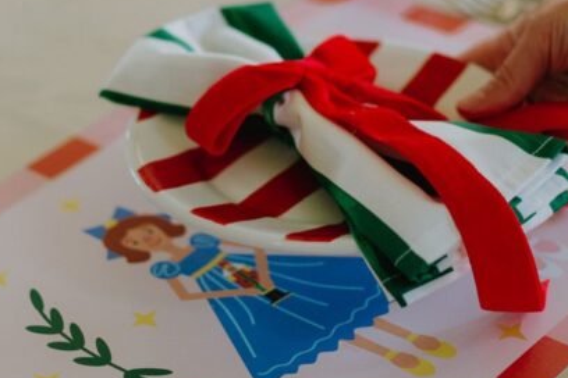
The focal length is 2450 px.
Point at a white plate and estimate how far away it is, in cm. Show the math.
Pixel: (231, 189)
Opposite edges: (127, 141), (357, 249)
Size in pixels = √((357 - 127)² + (249 - 141)²) = 254 px
Physical size ≈ 11.2 cm
Distance from the camera = focal length · physical size / size in pixels = 2450 · 11.2 / 254 = 108.0 cm
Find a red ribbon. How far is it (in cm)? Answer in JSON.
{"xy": [421, 149], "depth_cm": 103.9}
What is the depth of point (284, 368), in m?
1.021
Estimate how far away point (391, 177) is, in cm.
103.5
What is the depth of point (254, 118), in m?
1.106
